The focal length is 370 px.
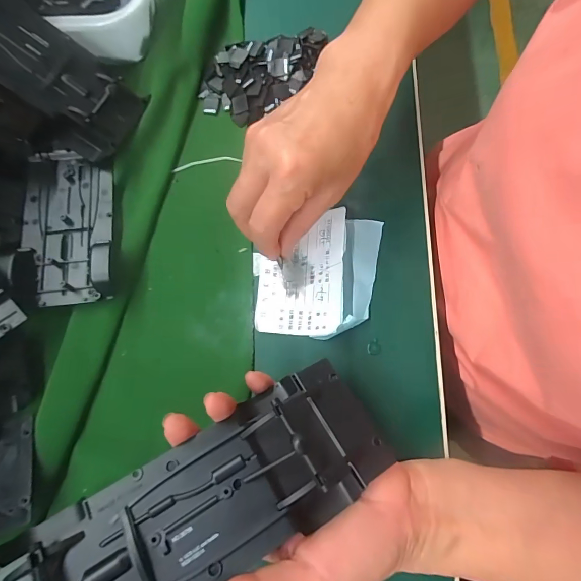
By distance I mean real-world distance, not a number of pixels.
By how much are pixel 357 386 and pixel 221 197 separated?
0.19 metres

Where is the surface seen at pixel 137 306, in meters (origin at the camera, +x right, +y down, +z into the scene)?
(-0.122, 0.013, 0.291)

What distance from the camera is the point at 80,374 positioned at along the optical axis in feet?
0.90

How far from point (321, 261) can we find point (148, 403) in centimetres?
16.8

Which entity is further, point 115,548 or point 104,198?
point 104,198

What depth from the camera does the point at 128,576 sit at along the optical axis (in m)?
0.17

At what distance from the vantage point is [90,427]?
27.0 centimetres

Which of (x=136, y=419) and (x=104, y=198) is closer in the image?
(x=136, y=419)

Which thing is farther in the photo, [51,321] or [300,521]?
[51,321]

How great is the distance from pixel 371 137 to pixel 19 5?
0.29 m

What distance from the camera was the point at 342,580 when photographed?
0.575ft

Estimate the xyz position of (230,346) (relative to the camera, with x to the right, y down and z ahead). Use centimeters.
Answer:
(-4.6, 4.3, 28.0)

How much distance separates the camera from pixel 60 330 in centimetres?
28.8

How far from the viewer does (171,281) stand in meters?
0.30

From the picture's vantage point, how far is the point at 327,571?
0.578ft

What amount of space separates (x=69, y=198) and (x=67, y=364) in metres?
0.13

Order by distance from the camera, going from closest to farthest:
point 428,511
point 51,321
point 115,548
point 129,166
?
point 115,548
point 428,511
point 51,321
point 129,166

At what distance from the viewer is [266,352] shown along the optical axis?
0.902 feet

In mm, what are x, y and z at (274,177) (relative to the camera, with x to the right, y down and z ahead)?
(-9, -63, 204)

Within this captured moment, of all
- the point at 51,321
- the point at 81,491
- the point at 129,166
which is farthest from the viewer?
the point at 129,166

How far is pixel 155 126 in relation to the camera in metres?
0.32

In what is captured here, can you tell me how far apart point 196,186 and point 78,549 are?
0.848 feet

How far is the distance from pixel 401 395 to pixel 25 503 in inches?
10.15
